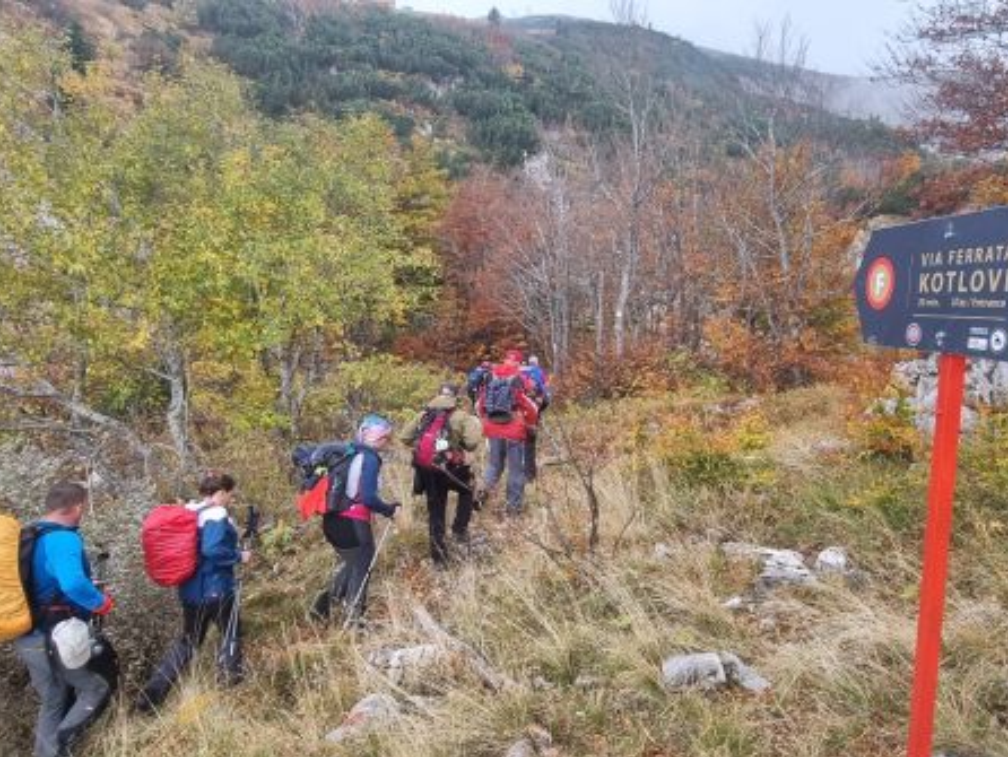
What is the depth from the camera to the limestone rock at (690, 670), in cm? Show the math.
Opposite edges: (659, 671), (726, 670)
Real size across the line of sight ≈ 33.2 cm
Apparent size = sqrt((726 - 659)^2 + (671 - 670)^2) = 67 px
Focal length ≈ 730 px
Distance from the camera = focal length * real size / apparent size = 730 * 33.2 / 67 = 361.7 cm
